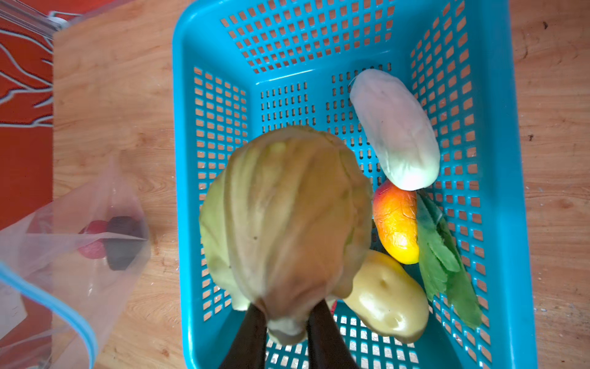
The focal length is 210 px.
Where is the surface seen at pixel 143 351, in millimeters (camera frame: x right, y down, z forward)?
(-260, 293, 372)

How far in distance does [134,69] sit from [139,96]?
5.2 cm

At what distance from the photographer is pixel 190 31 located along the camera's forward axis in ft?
0.692

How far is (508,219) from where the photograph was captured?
12.2 cm

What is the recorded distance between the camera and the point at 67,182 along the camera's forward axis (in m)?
0.456

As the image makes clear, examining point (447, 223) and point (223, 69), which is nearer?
point (447, 223)

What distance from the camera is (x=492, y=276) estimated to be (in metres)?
0.132

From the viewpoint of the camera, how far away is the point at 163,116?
1.185ft

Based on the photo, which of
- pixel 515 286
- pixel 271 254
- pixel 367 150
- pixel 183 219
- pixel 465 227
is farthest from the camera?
pixel 367 150

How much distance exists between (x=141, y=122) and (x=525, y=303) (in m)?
0.510

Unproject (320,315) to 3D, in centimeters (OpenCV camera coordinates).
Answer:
(1.2, 4.6, 7.3)

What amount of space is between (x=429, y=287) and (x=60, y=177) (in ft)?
2.313

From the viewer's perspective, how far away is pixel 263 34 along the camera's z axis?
0.751 ft

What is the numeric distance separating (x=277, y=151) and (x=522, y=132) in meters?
0.259

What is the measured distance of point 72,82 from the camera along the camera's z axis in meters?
0.453

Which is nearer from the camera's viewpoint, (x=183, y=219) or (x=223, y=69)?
(x=183, y=219)

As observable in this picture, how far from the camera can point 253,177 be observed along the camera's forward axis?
81 millimetres

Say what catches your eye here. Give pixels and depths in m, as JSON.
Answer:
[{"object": "round green toy cabbage", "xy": [287, 207], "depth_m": 0.076}]
